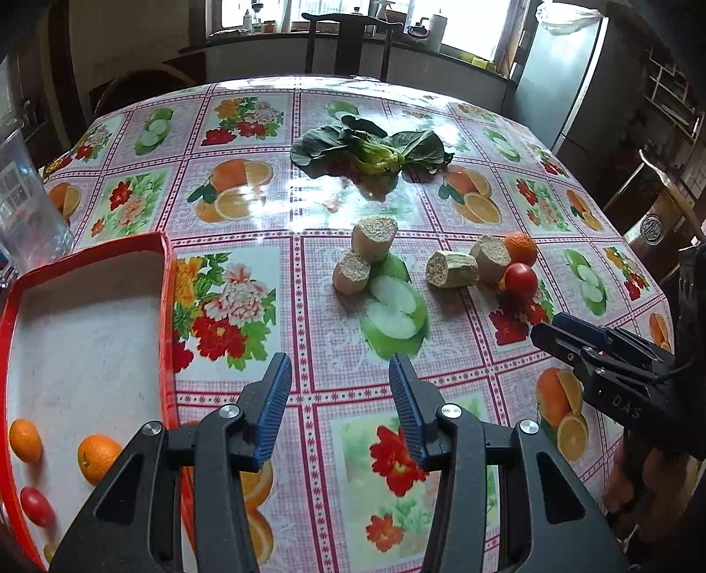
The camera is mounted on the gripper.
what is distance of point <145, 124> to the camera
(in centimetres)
about 24.2 centimetres
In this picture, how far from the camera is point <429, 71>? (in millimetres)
about 1051 millimetres
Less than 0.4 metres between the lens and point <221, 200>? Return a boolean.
true
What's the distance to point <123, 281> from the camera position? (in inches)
about 6.2 inches
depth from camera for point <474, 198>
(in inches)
about 10.3 inches
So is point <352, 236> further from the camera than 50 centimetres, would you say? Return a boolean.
false
